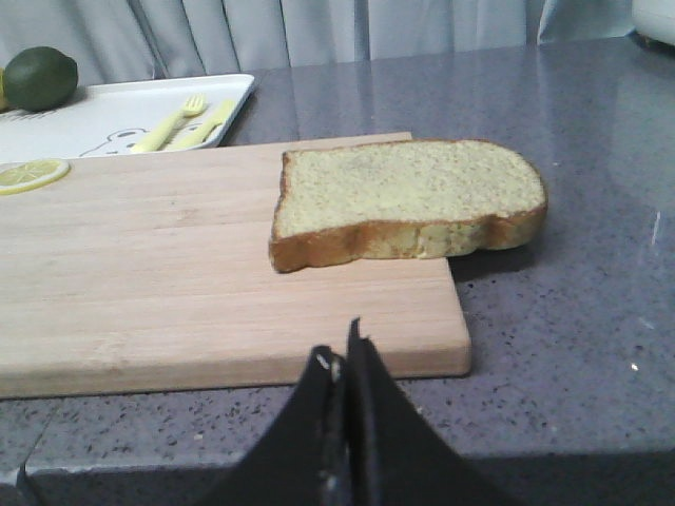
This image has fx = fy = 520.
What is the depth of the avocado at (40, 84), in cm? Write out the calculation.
True size ≈ 7.1 cm
Endpoints: (40, 46), (40, 110)
Size in the image = 110 - 46 = 64 px
Depth = focal length · true size / size in the image = 520 · 7.1 / 64 = 57.7 cm
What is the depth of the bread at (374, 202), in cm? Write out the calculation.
True size ≈ 14.1 cm
Endpoints: (275, 212), (544, 187)
Size in the image = √((544 - 275)² + (212 - 187)²) = 270 px
Depth = focal length · true size / size in the image = 520 · 14.1 / 270 = 27.2 cm
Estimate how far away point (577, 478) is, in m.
0.17
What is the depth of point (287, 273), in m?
0.25
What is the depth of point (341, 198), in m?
0.28
